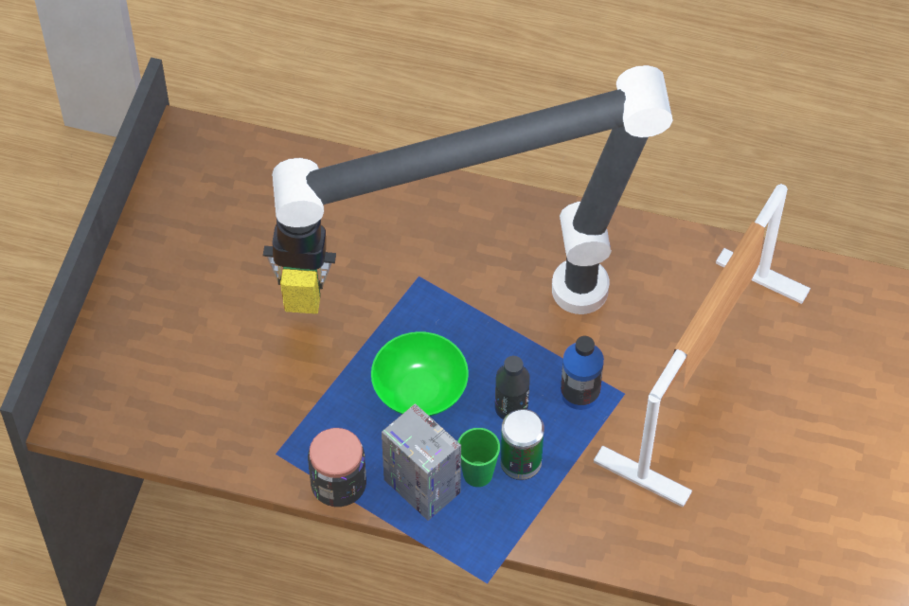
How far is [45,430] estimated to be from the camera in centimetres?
369.1

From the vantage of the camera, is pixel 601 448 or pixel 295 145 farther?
pixel 295 145

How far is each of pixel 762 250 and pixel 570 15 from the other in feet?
4.713

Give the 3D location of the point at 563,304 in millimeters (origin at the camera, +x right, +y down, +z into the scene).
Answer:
(181, 2, 3797)

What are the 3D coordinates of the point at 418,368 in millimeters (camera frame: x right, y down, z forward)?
(-60, 108, 3748)

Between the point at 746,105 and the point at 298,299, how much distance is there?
1.573 m

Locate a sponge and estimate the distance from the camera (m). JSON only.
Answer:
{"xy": [300, 290], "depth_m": 3.694}

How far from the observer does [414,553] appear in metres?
4.387

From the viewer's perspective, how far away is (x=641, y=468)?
3603mm

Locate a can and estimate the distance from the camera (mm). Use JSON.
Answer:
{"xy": [522, 444], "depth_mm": 3543}

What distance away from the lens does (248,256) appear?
3.868 meters

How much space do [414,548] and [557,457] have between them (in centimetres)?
79.7

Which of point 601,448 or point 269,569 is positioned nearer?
point 601,448

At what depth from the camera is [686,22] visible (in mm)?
5072

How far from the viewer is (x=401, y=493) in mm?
3619

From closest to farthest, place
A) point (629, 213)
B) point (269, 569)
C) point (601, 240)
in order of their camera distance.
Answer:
point (601, 240)
point (629, 213)
point (269, 569)

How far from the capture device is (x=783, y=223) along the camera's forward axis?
478.9 cm

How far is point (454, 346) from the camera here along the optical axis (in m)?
3.718

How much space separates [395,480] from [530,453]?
21.9 centimetres
